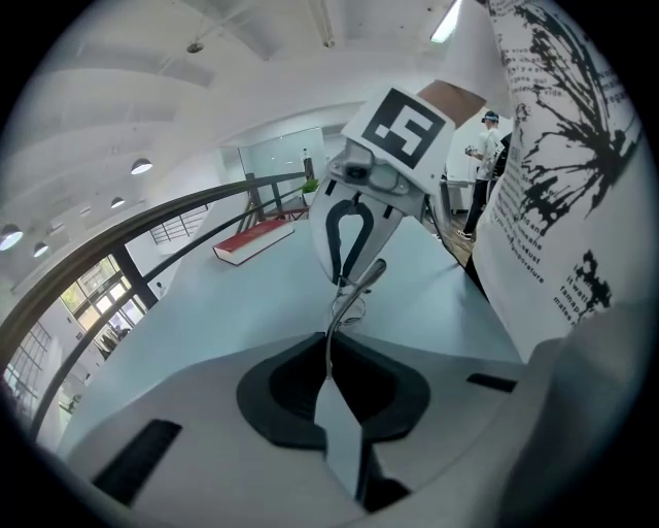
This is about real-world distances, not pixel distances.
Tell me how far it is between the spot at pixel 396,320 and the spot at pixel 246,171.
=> 230.9 inches
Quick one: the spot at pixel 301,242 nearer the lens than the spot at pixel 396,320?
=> no
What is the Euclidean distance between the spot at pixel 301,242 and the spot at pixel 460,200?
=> 163.1 inches
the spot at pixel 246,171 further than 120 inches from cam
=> yes
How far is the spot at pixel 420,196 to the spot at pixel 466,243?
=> 107.1 inches
